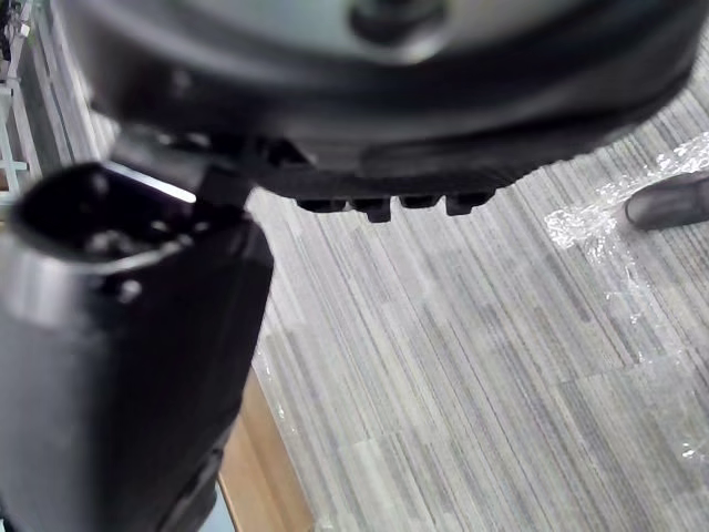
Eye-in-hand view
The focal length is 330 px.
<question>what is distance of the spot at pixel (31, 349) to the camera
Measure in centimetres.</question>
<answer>Approximately 3.9 centimetres.</answer>
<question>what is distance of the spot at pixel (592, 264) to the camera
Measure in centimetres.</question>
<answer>Approximately 54.5 centimetres.</answer>
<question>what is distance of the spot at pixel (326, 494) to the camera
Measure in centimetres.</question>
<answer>Approximately 103.4 centimetres.</answer>
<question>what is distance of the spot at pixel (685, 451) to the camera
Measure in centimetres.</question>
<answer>Approximately 51.3 centimetres.</answer>
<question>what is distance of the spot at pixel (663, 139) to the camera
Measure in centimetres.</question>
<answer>Approximately 47.5 centimetres.</answer>
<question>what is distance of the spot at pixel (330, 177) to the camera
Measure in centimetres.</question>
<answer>Approximately 6.3 centimetres.</answer>
